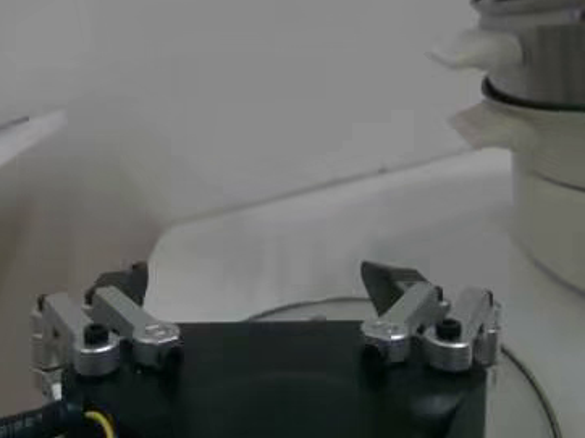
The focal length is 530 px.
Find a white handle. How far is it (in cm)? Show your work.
Location: (487, 50)
Edges: (442, 48), (521, 52)
Apparent size = √((521 − 442)² + (52 − 48)²) = 79 px
Real size ≈ 5.4 cm
Distance = focal length × real size / apparent size = 530 × 5.4 / 79 = 36.2 cm
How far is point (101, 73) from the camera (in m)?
0.734
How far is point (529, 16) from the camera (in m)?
0.333
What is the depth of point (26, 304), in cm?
83.2
